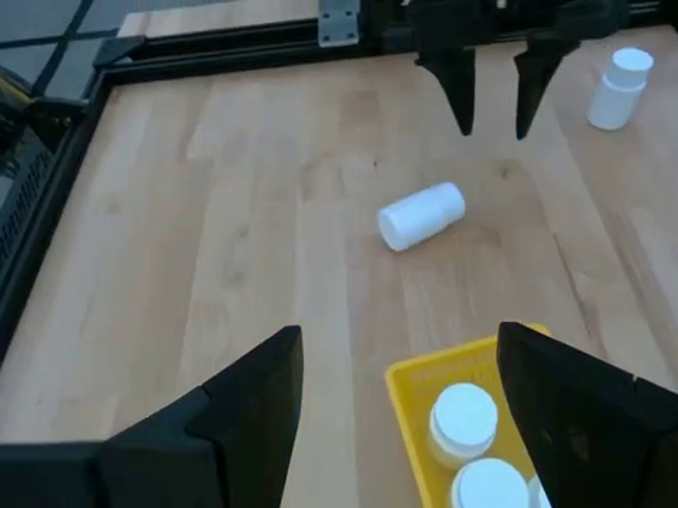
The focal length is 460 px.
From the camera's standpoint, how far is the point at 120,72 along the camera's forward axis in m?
0.613

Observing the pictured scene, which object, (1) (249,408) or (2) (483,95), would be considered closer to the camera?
(1) (249,408)

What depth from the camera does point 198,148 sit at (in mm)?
535

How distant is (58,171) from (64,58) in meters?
2.387

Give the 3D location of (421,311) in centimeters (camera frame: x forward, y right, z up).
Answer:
(38.5, 7.0, -4.9)

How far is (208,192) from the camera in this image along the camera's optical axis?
0.494 metres

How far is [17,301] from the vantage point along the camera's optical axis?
43.0 centimetres

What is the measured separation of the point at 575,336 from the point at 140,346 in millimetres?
363

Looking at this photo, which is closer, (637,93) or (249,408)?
(249,408)

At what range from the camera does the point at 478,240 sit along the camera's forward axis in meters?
0.418

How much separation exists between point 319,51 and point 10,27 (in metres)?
2.944

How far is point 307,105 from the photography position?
559 millimetres

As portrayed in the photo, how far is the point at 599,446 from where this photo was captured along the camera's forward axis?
0.218 ft

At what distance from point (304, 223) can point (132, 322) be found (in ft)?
0.594

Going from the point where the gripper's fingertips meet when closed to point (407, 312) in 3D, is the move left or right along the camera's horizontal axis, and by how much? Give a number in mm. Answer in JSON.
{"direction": "right", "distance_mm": 44}

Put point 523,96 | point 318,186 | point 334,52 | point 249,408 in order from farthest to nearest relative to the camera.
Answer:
point 334,52 > point 318,186 > point 523,96 > point 249,408

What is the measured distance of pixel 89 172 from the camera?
53.3cm

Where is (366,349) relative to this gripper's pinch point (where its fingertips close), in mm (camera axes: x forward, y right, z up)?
(263, 9, -58)

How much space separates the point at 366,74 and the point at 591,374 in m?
0.564

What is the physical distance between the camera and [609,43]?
0.561 meters

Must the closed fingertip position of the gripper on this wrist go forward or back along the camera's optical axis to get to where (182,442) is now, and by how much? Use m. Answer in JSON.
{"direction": "back", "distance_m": 0.052}

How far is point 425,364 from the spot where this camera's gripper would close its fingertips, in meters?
0.237

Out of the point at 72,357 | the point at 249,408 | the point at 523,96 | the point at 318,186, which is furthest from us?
the point at 318,186

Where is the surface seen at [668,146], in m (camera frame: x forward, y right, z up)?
(0.456, 0.341, 0.112)

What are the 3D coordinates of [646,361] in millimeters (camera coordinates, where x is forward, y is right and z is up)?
(337, 235, -83)

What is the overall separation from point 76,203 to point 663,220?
23.37 inches
